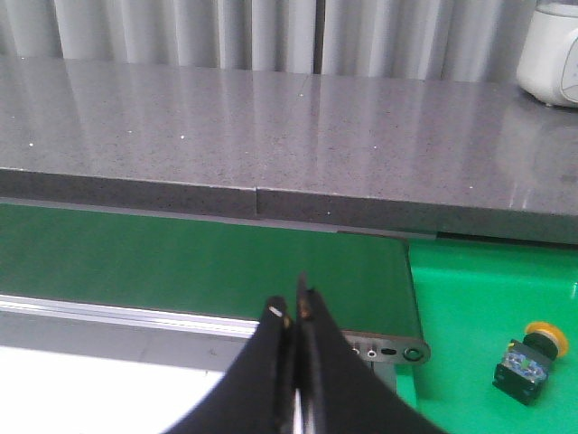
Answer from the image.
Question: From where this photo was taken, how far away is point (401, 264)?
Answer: From the viewpoint of this photo, point (401, 264) is 455 millimetres away.

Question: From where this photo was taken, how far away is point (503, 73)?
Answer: From the viewpoint of this photo, point (503, 73) is 1033 millimetres away.

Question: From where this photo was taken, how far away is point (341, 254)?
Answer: From the viewpoint of this photo, point (341, 254) is 467 millimetres away.

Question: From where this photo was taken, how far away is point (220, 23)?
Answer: From the viewpoint of this photo, point (220, 23) is 1064 millimetres away.

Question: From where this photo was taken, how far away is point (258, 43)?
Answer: From the viewpoint of this photo, point (258, 43) is 1094 millimetres away.

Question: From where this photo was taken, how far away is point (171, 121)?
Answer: From the viewpoint of this photo, point (171, 121) is 754 millimetres away.

